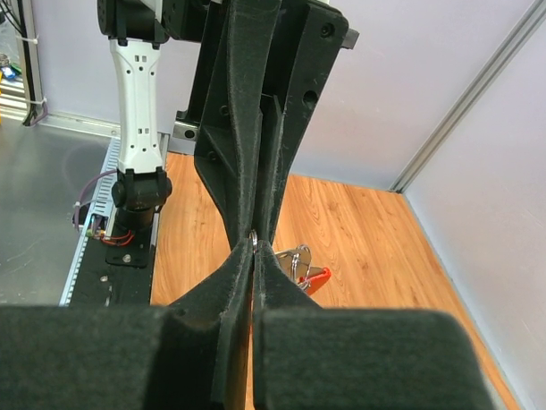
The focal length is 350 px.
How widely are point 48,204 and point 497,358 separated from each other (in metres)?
0.957

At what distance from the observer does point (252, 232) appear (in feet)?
0.523

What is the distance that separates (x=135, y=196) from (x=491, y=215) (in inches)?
30.77

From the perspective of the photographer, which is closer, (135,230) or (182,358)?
(182,358)

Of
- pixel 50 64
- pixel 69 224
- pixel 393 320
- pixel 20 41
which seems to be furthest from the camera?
pixel 50 64

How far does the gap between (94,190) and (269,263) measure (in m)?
0.681

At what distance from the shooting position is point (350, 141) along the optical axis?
980 millimetres

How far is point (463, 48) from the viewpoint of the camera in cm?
82.5

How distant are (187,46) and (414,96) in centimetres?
57.9

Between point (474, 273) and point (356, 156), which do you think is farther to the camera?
point (356, 156)

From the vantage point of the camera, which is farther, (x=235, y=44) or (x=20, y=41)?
(x=20, y=41)

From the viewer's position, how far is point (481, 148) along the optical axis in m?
0.869

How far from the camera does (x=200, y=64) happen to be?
190 millimetres

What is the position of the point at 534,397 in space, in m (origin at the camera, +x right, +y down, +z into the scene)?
(0.509, 0.373, 0.678)

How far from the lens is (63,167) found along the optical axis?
702mm

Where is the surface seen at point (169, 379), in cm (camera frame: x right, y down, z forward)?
(-1.1, 1.8, 3.6)

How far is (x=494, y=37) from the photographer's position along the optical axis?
0.814 metres

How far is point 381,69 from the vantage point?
0.838 m

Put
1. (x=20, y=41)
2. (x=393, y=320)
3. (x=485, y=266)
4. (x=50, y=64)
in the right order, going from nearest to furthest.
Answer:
(x=393, y=320), (x=20, y=41), (x=50, y=64), (x=485, y=266)

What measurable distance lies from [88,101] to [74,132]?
0.077 meters

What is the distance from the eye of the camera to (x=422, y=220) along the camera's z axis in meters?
1.015

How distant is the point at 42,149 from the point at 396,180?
0.964 meters

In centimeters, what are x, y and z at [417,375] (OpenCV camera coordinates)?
(1.3, 1.5, 3.0)
